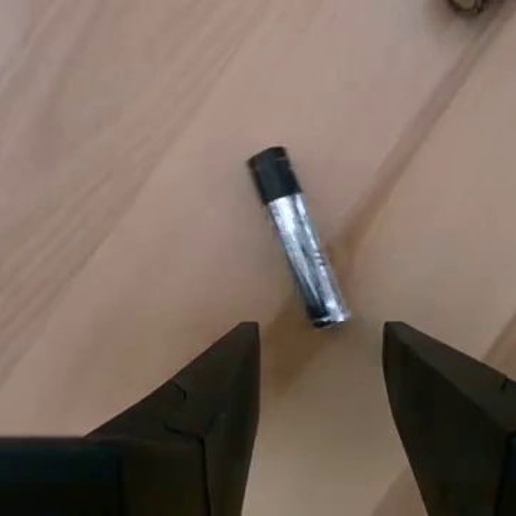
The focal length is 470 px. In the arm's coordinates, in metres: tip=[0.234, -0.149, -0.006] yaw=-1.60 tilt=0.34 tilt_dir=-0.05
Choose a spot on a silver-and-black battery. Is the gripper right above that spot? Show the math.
Silver-and-black battery: at (271, 169)
Spot straight below the gripper: (319, 340)
Offset right in the picture ≈ -0.011 m
Offset up in the picture ≈ 0.041 m
Picture right, in the arm's axes = (cos(yaw), sin(yaw)) = (cos(-1.60), sin(-1.60)) = (-0.029, -1.000)
Picture up, in the arm's axes = (-sin(yaw), cos(yaw)) = (1.000, -0.029)
Move = offset right · picture right + offset up · picture up = -0.011 · (-0.029, -1.000) + 0.041 · (1.000, -0.029) = (0.041, 0.010) m
Goal = tip + move = (0.234, -0.149) + (0.041, 0.010) = (0.275, -0.139) m
Distance to move = √(0.041² + 0.010²) = 0.042 m
Lined up (within 0.02 m)? 0.042 ≥ 0.02, so no
